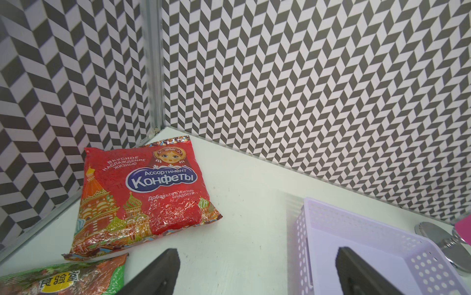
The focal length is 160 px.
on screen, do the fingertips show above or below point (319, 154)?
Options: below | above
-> below
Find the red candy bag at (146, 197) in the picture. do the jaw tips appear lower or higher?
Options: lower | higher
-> lower
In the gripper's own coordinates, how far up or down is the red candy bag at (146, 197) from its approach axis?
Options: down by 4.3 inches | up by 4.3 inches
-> down by 4.3 inches
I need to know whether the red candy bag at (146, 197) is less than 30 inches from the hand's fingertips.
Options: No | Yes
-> Yes
